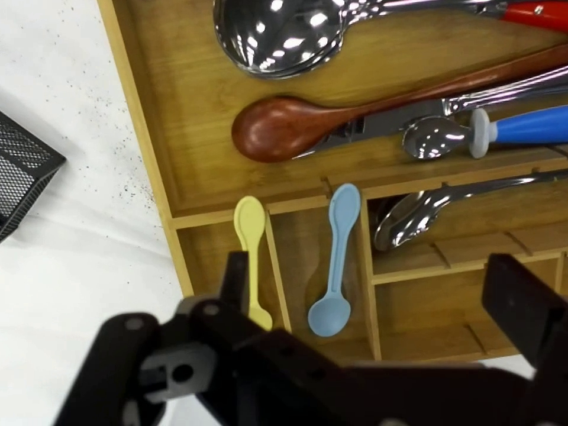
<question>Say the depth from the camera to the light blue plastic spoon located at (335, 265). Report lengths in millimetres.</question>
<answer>290 mm</answer>
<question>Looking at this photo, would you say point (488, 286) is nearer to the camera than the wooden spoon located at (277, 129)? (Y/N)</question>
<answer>Y</answer>
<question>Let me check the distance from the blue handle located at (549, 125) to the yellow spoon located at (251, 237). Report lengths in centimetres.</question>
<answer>20.0 cm</answer>
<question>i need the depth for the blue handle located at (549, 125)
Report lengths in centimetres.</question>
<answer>27.0 cm</answer>
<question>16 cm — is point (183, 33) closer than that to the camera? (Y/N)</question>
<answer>N</answer>
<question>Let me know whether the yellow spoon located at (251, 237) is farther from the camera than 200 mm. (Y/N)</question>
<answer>Y</answer>
